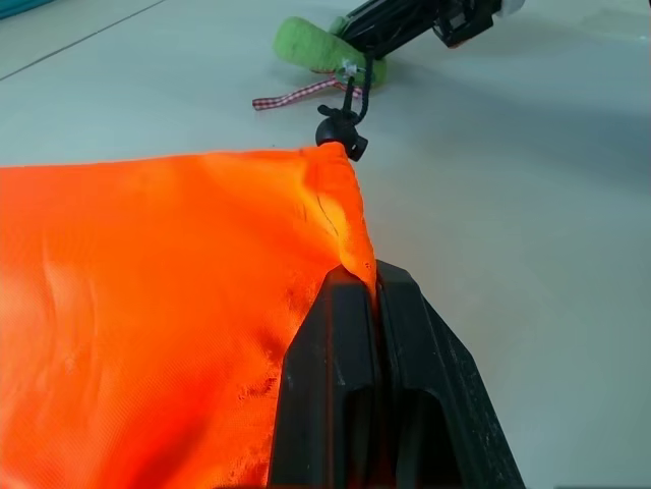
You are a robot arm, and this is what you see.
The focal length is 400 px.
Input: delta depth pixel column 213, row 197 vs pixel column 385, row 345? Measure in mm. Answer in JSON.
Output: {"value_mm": 68}
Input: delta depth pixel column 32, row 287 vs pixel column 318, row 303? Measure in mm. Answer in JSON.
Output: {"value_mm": 41}
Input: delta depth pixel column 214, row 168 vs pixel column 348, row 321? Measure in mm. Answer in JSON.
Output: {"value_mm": 72}
